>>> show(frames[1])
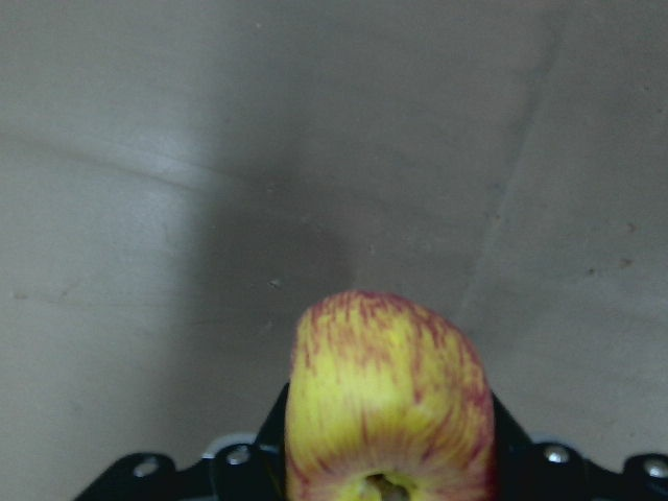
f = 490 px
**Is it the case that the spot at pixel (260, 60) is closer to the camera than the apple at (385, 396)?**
No.

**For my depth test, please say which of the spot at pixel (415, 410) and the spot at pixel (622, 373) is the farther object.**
The spot at pixel (622, 373).

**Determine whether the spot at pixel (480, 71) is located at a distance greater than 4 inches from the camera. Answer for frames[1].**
Yes.

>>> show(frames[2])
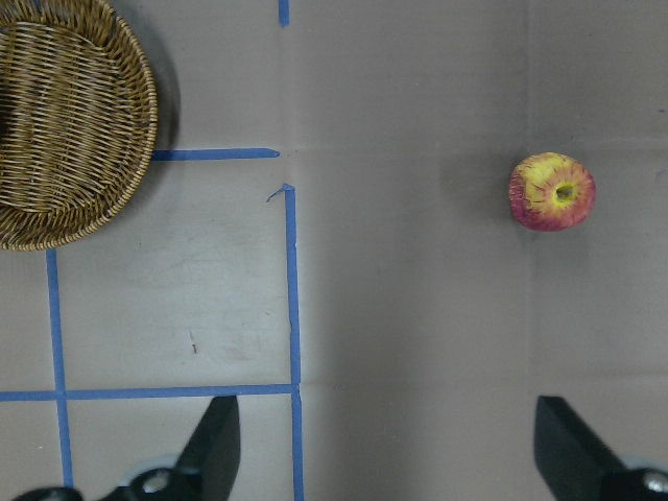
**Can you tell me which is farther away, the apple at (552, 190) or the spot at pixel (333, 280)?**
The spot at pixel (333, 280).

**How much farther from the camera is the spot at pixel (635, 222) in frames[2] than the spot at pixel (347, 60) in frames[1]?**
11.8 inches.

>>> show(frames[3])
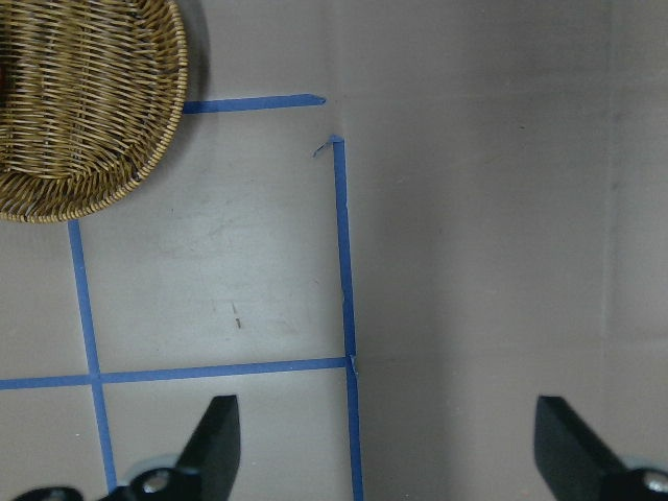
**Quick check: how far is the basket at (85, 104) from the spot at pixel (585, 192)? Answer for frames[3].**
17.2 inches.

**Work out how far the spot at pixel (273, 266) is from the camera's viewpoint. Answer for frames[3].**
17.3 inches.

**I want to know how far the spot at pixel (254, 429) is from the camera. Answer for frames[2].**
19.9 inches.

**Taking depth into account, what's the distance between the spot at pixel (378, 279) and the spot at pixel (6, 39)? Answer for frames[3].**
14.5 inches.

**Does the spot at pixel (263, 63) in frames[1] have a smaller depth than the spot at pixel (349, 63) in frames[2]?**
Yes.

